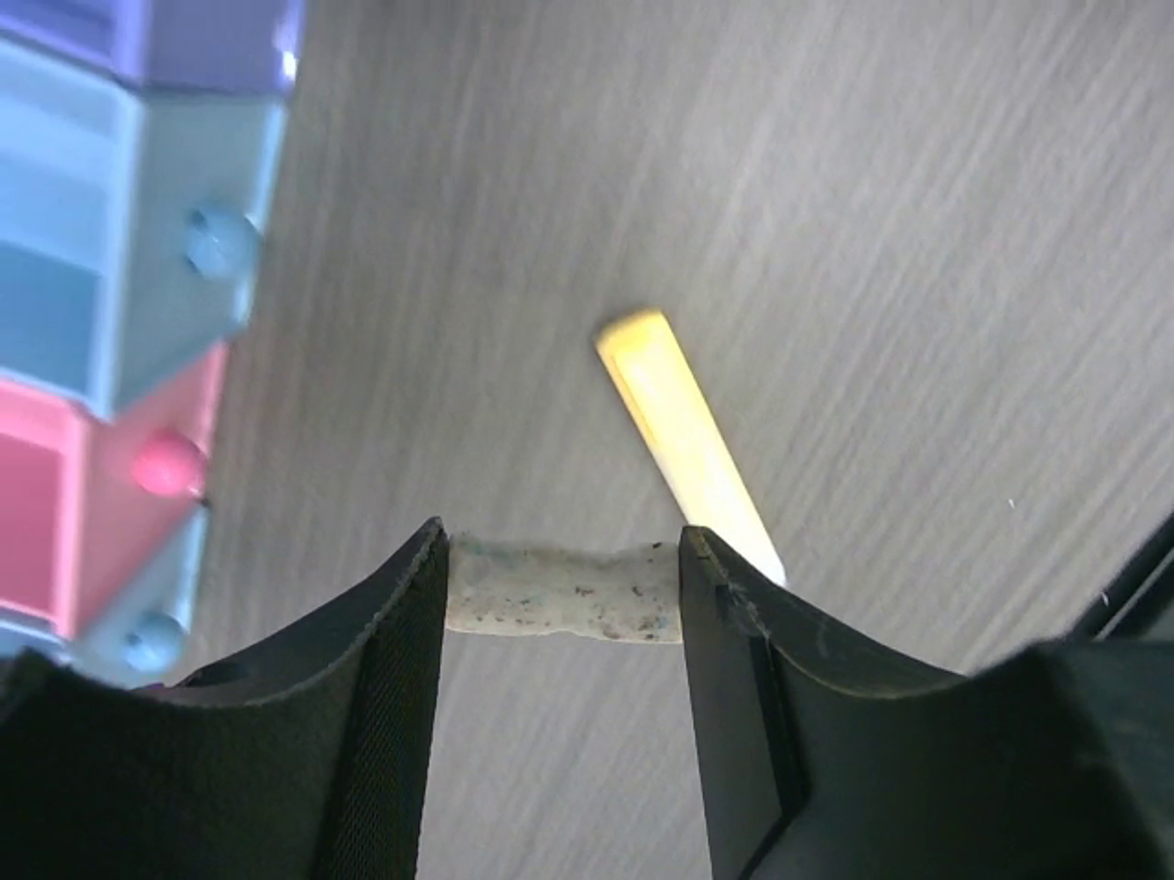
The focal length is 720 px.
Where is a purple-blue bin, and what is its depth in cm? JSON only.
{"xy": [239, 46], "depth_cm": 17.1}
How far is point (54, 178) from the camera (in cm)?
21.4
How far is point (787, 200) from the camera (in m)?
0.22
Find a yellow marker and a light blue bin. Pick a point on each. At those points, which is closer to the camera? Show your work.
Yellow marker: at (642, 356), depth ≈ 22.5 cm
Light blue bin: at (132, 193), depth ≈ 15.7 cm
Compare the depths: 15.7 < 22.5
Answer: light blue bin
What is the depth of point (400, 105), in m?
0.21
